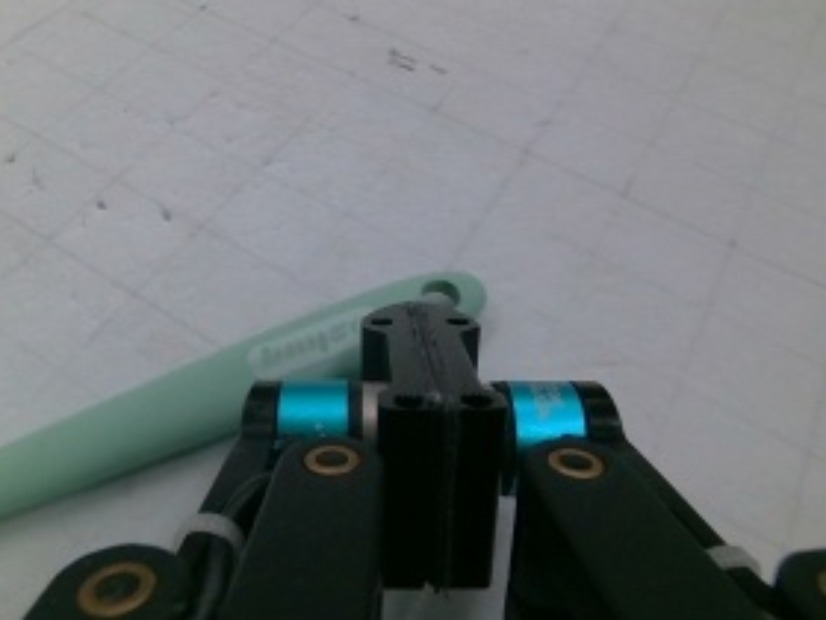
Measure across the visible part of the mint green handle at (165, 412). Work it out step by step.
Physical size ≈ 1.3 cm
Opposite edges: (153, 382), (182, 450)
Size in the image = √((182 − 153)² + (450 − 382)²) = 74 px
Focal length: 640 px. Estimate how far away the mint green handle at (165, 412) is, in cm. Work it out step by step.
Distance from the camera = focal length × physical size / size in the image = 640 × 1.3 / 74 = 11.2 cm
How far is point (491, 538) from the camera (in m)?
0.08
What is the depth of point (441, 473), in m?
0.08
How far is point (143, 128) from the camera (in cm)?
14.9
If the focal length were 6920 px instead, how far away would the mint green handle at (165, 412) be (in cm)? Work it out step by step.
Distance from the camera = focal length × physical size / size in the image = 6920 × 1.3 / 74 = 121.6 cm
